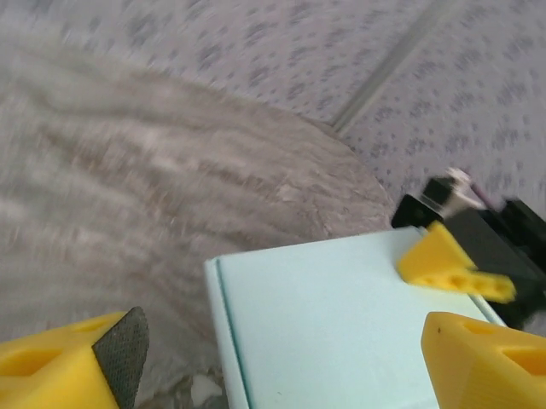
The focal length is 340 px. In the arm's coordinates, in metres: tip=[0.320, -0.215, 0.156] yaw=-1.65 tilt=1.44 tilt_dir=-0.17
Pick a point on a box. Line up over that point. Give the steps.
Box: at (341, 324)
Where the gripper would land: below the image
Gap right in the image ≈ 0.065 m
Gap up in the image ≈ 0.052 m
Image right, in the arm's axes = (cos(yaw), sin(yaw)) = (cos(-1.65), sin(-1.65)) = (-0.079, -0.997)
Image up, in the arm's axes = (-sin(yaw), cos(yaw)) = (0.997, -0.079)
Move = gap right × image right + gap up × image up = 0.065 × (-0.079, -0.997) + 0.052 × (0.997, -0.079) = (0.047, -0.069) m
Target = tip + move = (0.320, -0.215) + (0.047, -0.069) = (0.367, -0.284) m
Length of the move = √(0.047² + (-0.069)²) = 0.083 m
Lined up before moving (within 0.02 m)? 0.083 ≥ 0.02, so no
